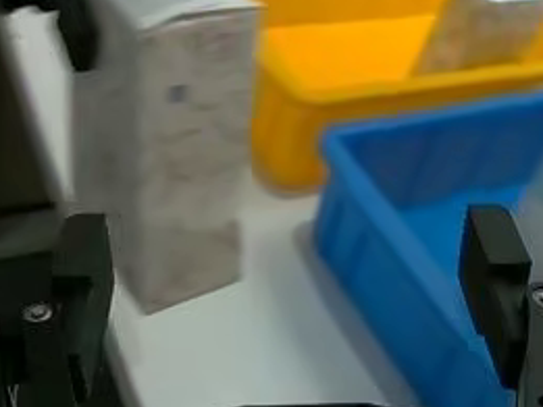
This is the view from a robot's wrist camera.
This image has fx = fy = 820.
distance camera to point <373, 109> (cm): 46.8
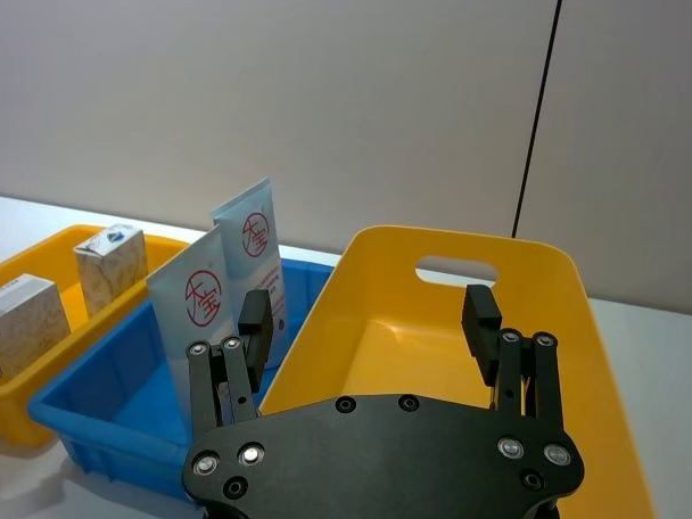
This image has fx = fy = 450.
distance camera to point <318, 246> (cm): 66.5
